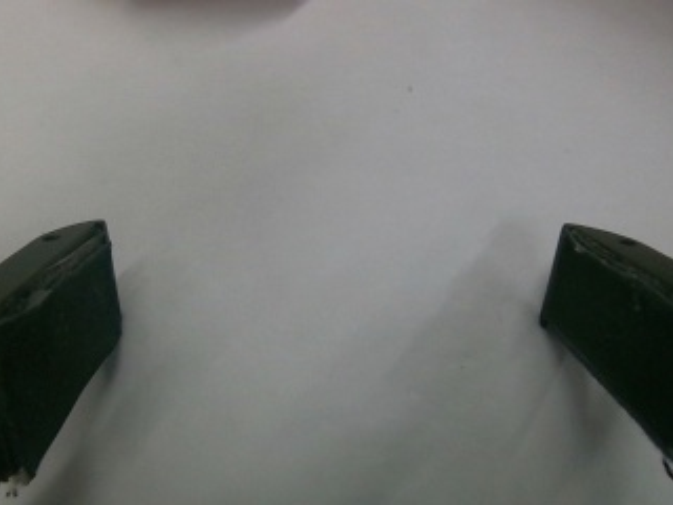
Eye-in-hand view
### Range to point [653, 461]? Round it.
about 9 cm

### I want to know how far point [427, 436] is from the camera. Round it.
about 9 cm

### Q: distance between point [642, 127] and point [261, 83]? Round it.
about 11 cm

